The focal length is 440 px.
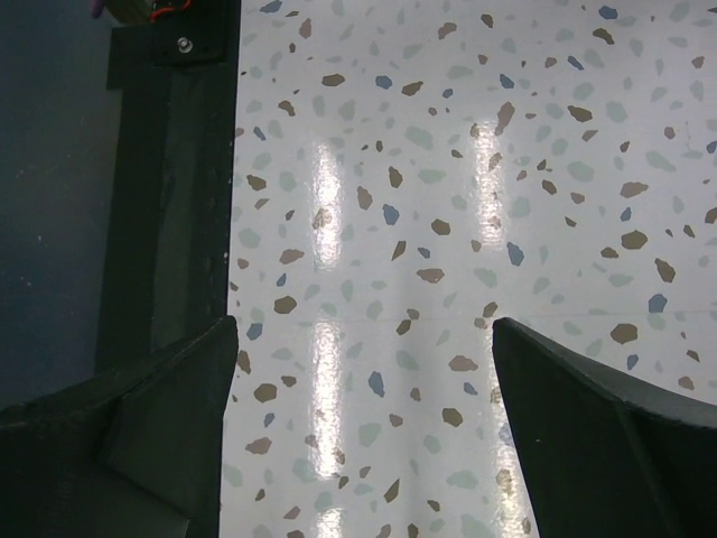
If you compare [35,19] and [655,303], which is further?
[35,19]

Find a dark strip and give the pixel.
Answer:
(168, 202)

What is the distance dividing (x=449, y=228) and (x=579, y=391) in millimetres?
274

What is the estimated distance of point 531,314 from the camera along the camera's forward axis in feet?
1.090

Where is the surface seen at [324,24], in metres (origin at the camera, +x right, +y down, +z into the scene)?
(-0.040, -0.232, 0.403)

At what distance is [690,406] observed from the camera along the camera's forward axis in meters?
0.074

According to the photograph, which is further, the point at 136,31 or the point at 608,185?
the point at 136,31

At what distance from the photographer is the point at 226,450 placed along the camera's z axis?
0.344m

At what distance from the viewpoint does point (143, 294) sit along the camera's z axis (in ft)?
1.216

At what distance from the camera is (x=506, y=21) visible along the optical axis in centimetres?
37.9

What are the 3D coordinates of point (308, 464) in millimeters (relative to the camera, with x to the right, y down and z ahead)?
(-45, 144, 334)

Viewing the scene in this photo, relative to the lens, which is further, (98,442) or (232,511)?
(232,511)

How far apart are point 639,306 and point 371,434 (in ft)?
0.724

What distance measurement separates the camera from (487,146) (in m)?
0.361

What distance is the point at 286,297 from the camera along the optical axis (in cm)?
36.0

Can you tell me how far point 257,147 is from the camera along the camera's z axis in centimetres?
38.8

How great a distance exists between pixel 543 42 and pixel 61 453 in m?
0.427

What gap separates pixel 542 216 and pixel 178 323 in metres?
0.306
